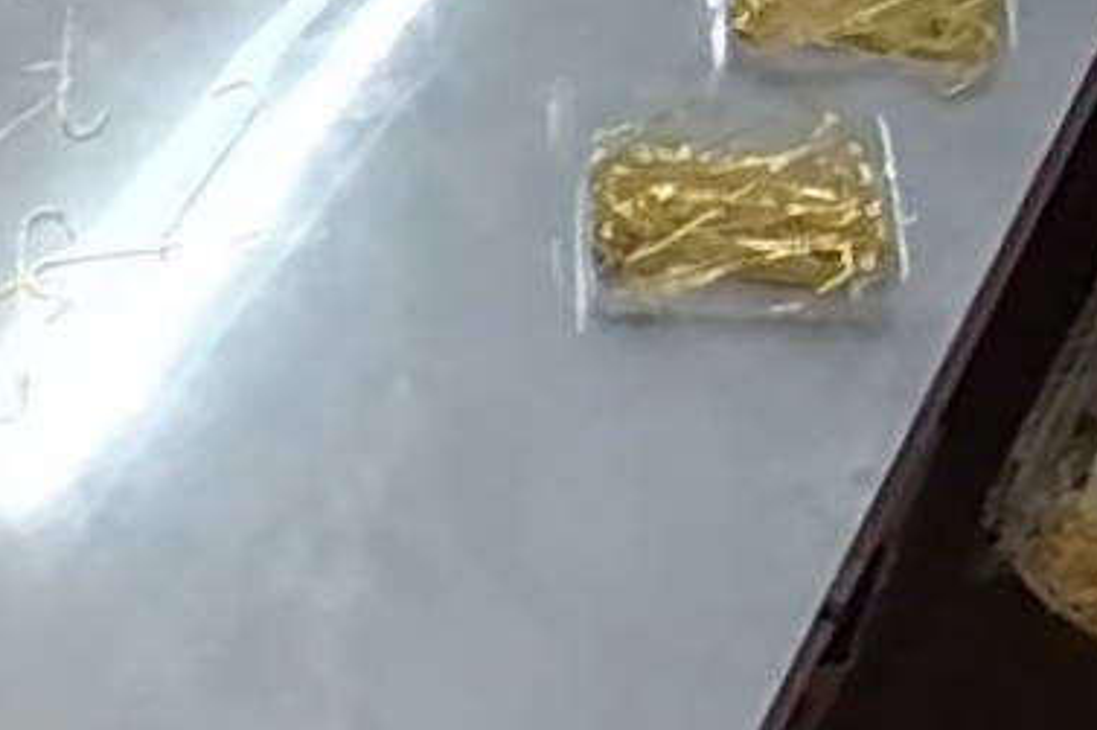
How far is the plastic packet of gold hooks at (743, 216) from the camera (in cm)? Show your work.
Endpoints: (577, 230), (902, 218)
Physical span ≈ 8.1 cm
Apparent span = sqrt((902 - 577)^2 + (230 - 218)^2) = 325 px
Focal length ≈ 1750 px
Depth = focal length * physical span / apparent span = 1750 * 8.1 / 325 = 43.6 cm
